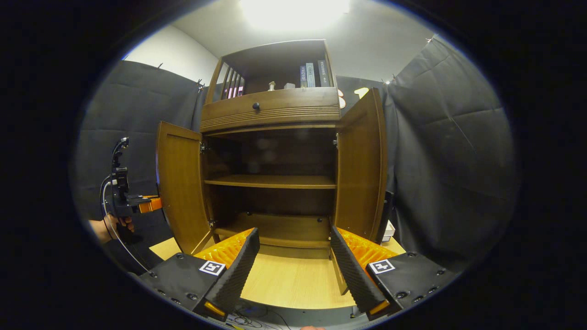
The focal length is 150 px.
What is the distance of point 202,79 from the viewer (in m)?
1.184

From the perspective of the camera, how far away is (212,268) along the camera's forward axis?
2.27 inches

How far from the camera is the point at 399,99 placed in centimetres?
89.7

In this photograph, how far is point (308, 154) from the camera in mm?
875

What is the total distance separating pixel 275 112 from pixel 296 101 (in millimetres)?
87

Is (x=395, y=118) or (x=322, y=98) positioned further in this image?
(x=395, y=118)

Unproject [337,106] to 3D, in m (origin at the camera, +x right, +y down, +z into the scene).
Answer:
(0.149, -0.247, 0.458)

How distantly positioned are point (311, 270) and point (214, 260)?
1.850ft

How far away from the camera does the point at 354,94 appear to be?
1152 millimetres

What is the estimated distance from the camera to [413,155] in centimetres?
77.4

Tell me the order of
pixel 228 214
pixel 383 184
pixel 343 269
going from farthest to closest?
pixel 228 214, pixel 383 184, pixel 343 269

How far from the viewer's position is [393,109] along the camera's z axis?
102.3 cm

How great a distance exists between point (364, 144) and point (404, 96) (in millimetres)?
1148

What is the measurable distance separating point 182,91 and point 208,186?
1244 mm

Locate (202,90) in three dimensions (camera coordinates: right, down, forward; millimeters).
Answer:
(-969, -936, 1127)

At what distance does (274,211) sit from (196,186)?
0.576 m

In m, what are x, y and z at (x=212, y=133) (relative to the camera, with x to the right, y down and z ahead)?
(-0.342, -0.168, 0.532)

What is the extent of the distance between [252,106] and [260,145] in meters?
0.410

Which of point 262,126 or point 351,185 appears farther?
point 262,126

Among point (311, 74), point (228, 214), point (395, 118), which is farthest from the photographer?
point (395, 118)

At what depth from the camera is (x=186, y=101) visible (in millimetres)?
1057

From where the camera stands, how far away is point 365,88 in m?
1.155
